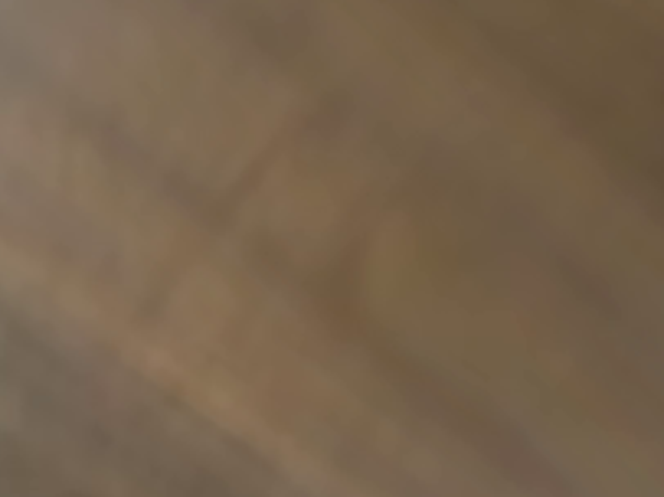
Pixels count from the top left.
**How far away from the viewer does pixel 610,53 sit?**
The depth is 35.1cm.

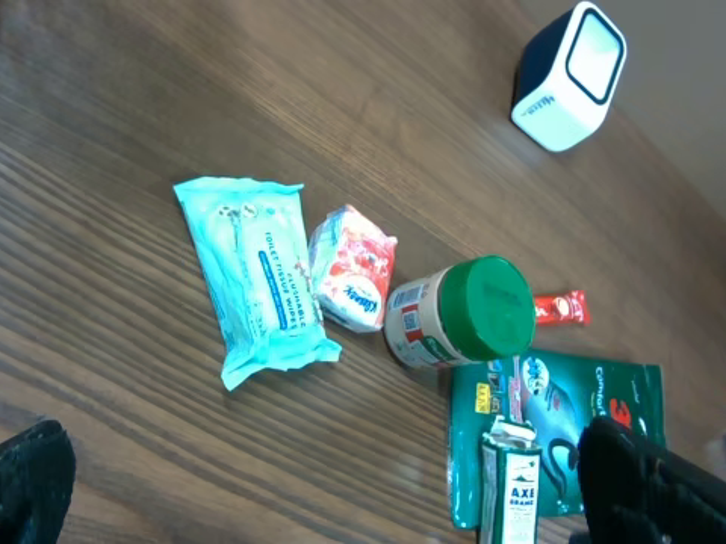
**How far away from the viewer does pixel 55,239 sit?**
The depth is 24.9cm.

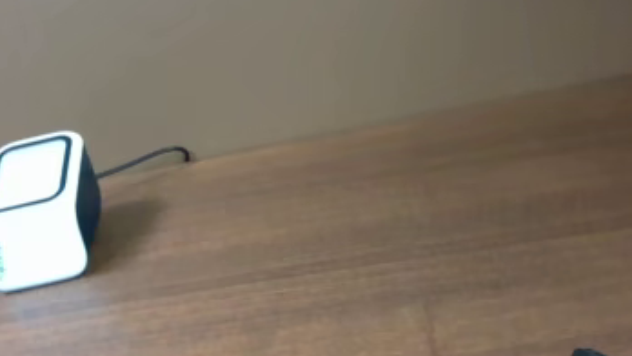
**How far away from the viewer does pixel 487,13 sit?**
The depth is 57.6cm.

